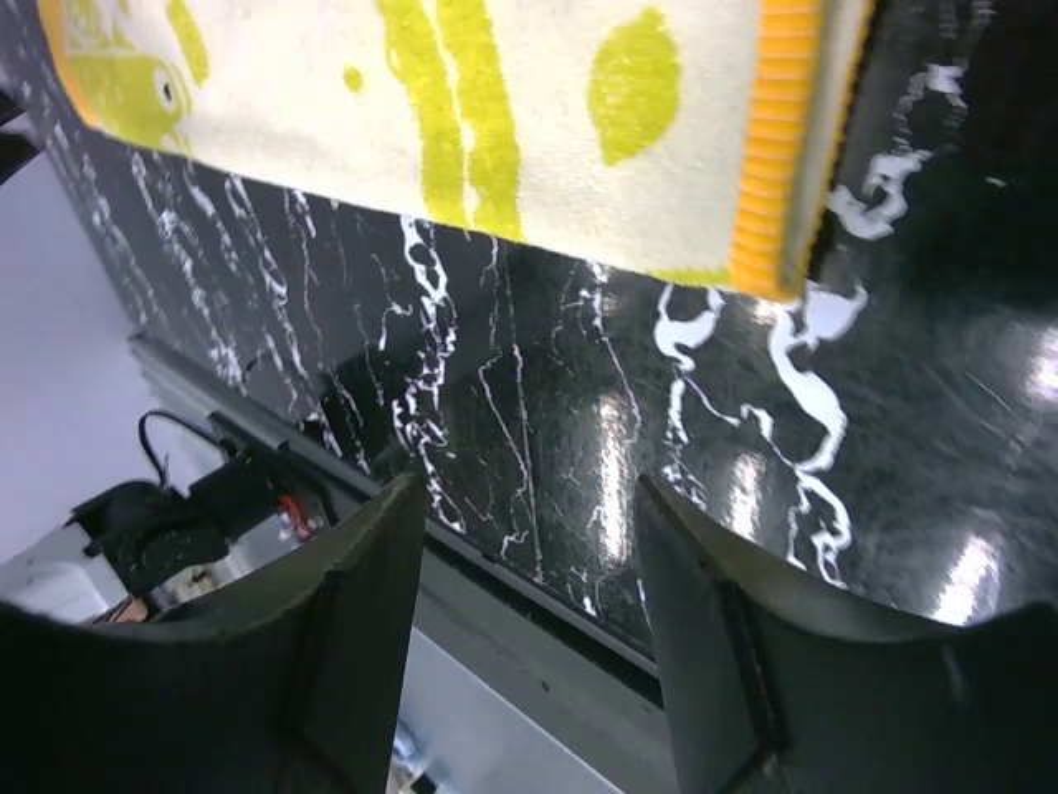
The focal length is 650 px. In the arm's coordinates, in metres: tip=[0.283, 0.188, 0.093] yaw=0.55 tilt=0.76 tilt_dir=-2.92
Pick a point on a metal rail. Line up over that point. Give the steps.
Metal rail: pixel (496, 662)
Where the gripper would land: (719, 338)
Error right in the picture ≈ -0.118 m
Error up in the picture ≈ -0.309 m
Picture right, in the arm's axes = (cos(yaw), sin(yaw)) = (cos(0.55), sin(0.55)) = (0.853, 0.523)
Picture up, in the arm's axes = (-sin(yaw), cos(yaw)) = (-0.523, 0.853)
Move = error right · picture right + error up · picture up = -0.118 · (0.853, 0.523) + (-0.309) · (-0.523, 0.853) = (0.061, -0.325) m
New position = tip + move = (0.283, 0.188) + (0.061, -0.325) = (0.344, -0.137) m
Distance to move = √(0.061² + (-0.325)²) = 0.331 m
Lined up before moving (within 0.02 m)? 0.331 ≥ 0.02, so no
